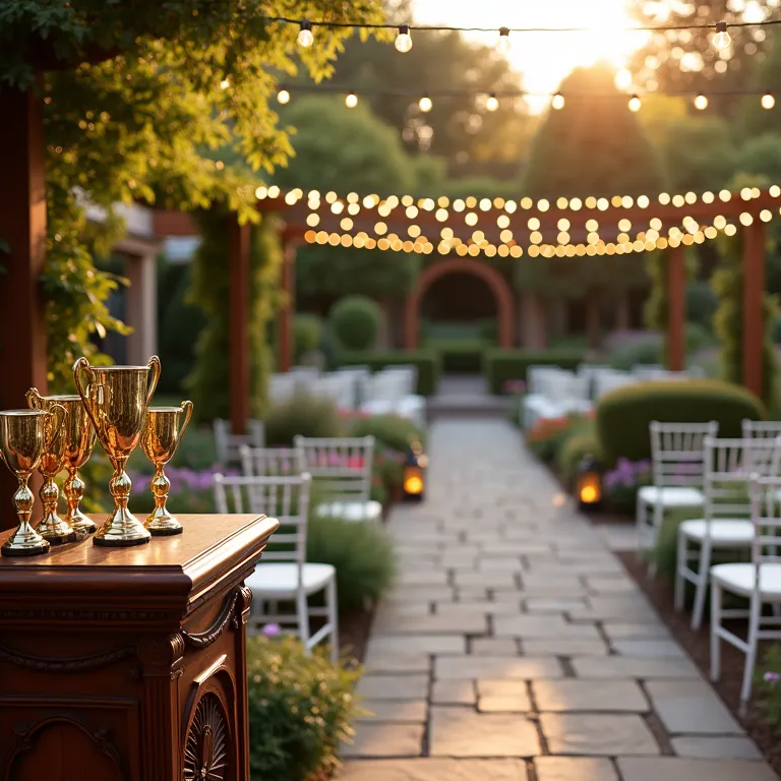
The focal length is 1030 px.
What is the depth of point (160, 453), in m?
2.471
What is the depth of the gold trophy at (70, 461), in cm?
244.9
